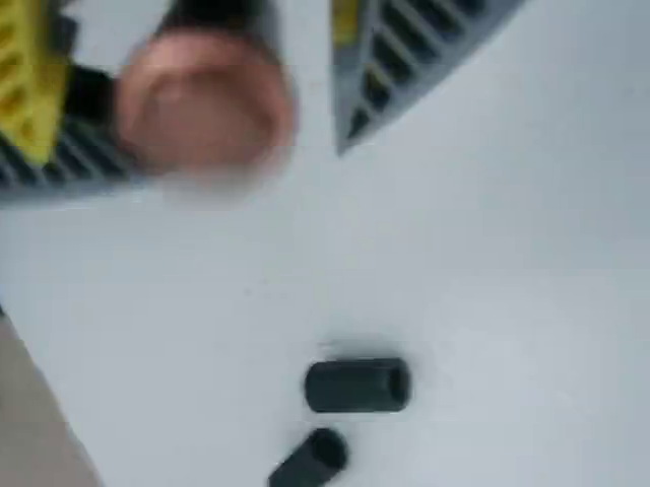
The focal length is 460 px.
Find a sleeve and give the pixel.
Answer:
[358, 385]

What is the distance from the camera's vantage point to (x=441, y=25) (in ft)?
0.252

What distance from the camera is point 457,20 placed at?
0.251 ft

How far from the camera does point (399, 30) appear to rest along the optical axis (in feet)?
0.258
